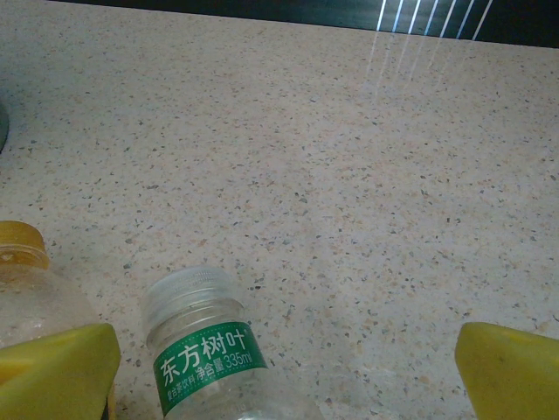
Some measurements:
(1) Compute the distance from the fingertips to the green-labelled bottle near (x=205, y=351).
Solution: roughly 3.8 centimetres
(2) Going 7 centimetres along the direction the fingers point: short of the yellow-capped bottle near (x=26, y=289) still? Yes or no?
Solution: no
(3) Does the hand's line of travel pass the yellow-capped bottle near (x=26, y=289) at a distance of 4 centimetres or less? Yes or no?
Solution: no
